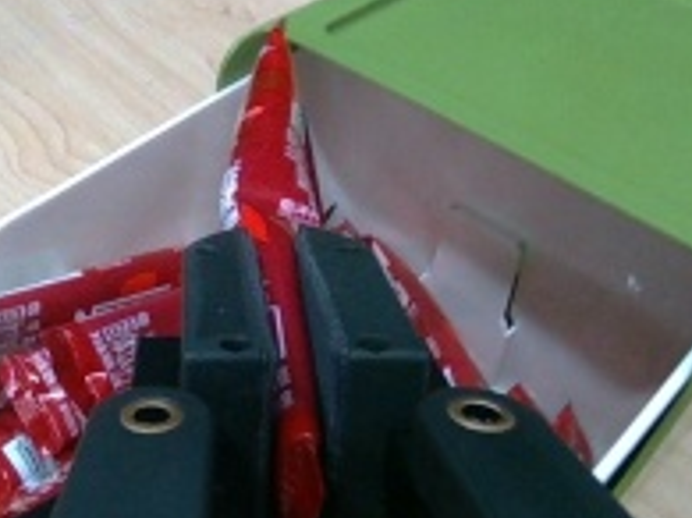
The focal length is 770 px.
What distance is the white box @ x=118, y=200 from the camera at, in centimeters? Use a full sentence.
The white box @ x=118, y=200 has a depth from the camera of 20.6 cm.
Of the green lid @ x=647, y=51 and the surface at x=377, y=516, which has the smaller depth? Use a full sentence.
Weighing the green lid @ x=647, y=51 against the surface at x=377, y=516 for camera distance, the nearer is the surface at x=377, y=516.
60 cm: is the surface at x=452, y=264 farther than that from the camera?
no
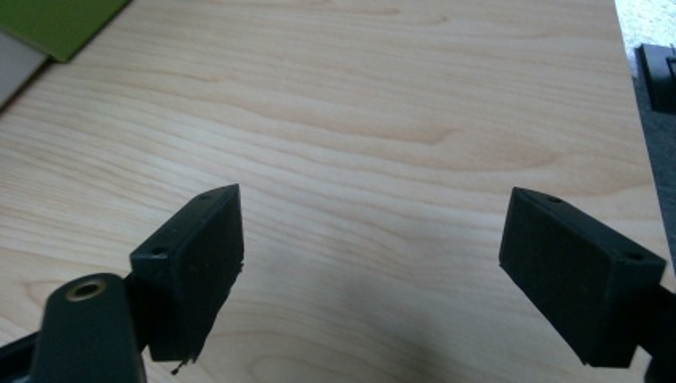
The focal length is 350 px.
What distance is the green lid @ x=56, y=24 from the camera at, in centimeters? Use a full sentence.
The green lid @ x=56, y=24 has a depth from the camera of 19.6 cm.
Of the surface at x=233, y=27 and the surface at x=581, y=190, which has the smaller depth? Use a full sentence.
Weighing the surface at x=233, y=27 against the surface at x=581, y=190 for camera distance, the nearer is the surface at x=581, y=190.
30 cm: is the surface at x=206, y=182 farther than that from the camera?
no
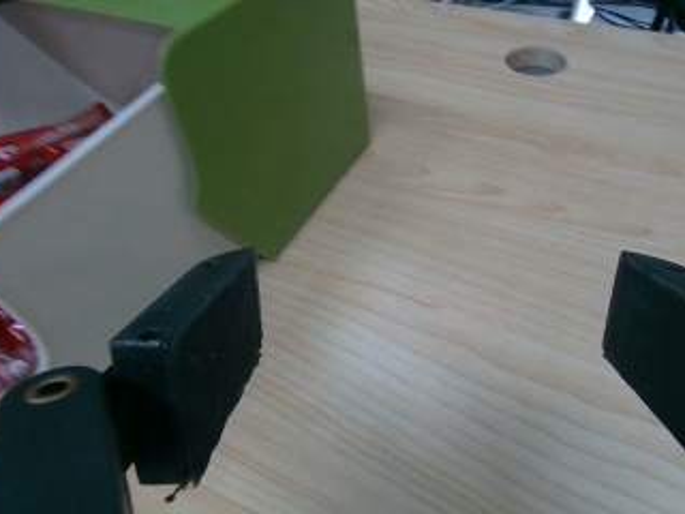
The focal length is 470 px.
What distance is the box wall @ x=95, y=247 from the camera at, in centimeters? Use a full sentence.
The box wall @ x=95, y=247 has a depth from the camera of 16.6 cm.
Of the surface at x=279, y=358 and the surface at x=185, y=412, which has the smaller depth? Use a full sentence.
Weighing the surface at x=279, y=358 against the surface at x=185, y=412 for camera distance, the nearer is the surface at x=185, y=412.
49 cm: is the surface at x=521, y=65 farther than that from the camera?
no
